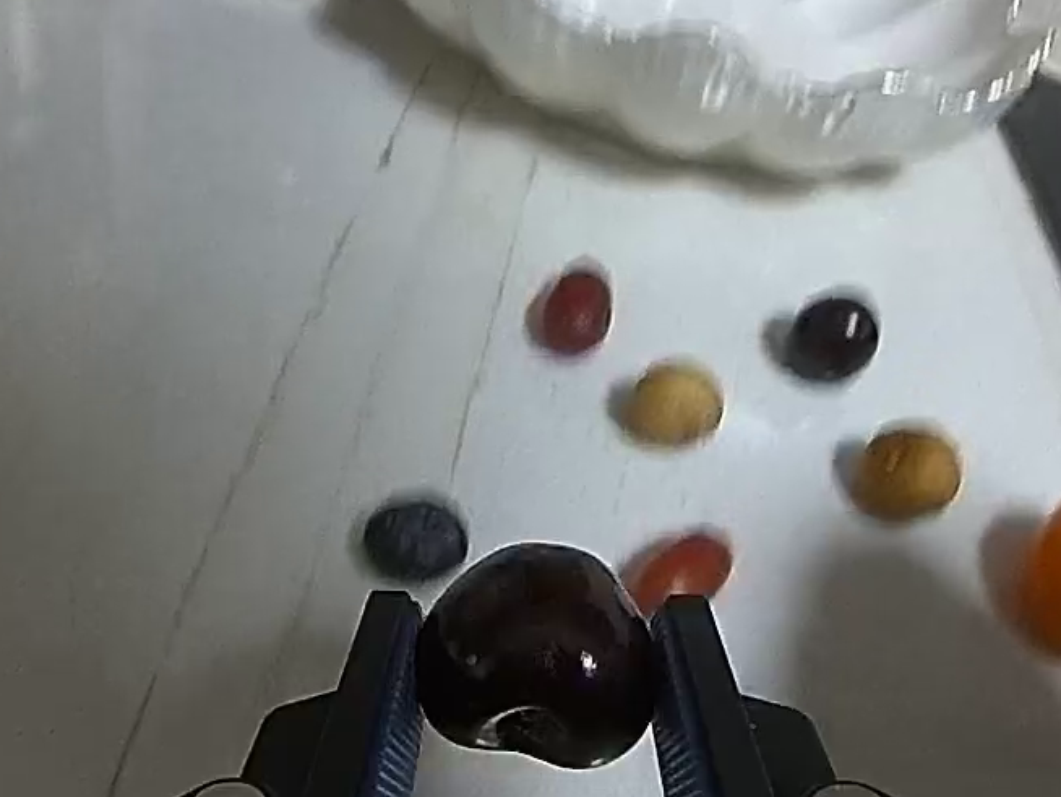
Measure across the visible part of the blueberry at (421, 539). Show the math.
Physical span ≈ 2.3 cm
Edges: (360, 539), (466, 539)
Apparent span = 466 − 360 = 106 px
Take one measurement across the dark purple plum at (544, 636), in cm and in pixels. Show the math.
Physical span ≈ 2.6 cm
Edges: (518, 754), (565, 545)
Apparent span = √((565 − 518)² + (754 − 545)²) = 214 px
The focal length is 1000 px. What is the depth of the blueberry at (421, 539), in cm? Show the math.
Distance from the camera = focal length × physical span / apparent span = 1000 × 2.3 / 106 = 21.7 cm
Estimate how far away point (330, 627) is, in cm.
20.7
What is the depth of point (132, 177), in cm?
30.0
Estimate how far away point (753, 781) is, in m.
0.080
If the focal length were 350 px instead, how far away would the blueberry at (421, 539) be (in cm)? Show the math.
Distance from the camera = focal length × physical span / apparent span = 350 × 2.3 / 106 = 7.6 cm
